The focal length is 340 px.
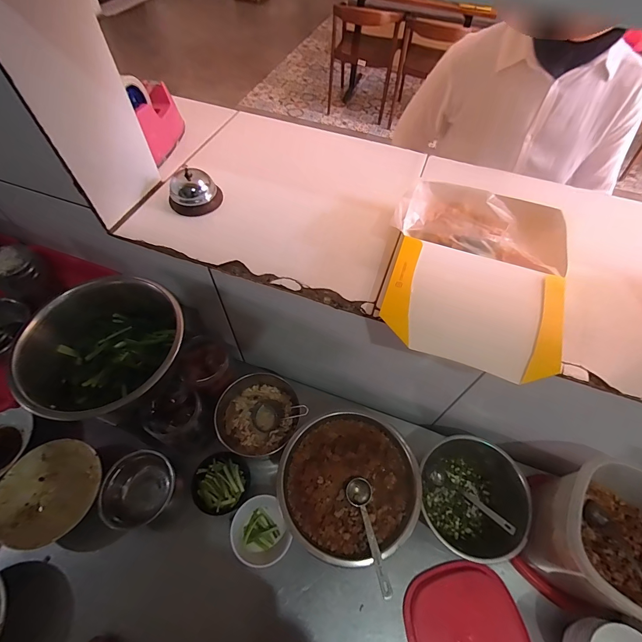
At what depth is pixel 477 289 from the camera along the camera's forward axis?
415 mm

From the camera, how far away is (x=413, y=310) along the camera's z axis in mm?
396

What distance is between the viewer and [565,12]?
74.8 centimetres

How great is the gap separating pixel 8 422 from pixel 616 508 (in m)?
1.039

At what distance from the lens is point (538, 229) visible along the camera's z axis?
0.477 m

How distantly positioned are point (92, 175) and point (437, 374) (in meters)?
0.621

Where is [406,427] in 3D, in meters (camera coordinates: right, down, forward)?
(0.166, 0.208, 0.662)

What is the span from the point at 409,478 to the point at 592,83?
76.3cm

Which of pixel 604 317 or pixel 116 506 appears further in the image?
pixel 116 506

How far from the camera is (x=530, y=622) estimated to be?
49.9cm

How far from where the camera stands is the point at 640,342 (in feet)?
1.377

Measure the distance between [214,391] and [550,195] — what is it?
2.190 feet

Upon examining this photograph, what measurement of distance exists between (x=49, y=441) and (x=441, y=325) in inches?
25.88

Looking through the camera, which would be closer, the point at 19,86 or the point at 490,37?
the point at 19,86

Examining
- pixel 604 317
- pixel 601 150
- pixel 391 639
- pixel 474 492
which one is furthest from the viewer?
pixel 601 150

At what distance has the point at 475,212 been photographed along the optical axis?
50.1 centimetres

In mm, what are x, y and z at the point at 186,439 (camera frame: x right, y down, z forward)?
(-225, 198, 572)

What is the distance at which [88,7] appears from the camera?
389 millimetres

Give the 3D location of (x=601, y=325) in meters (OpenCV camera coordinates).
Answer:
(0.364, 0.006, 0.438)

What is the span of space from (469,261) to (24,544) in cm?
74.3

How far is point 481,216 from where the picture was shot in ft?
1.624

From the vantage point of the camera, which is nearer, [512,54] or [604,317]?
[604,317]

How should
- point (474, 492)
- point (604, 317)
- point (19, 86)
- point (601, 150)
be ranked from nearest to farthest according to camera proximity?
point (19, 86), point (604, 317), point (474, 492), point (601, 150)
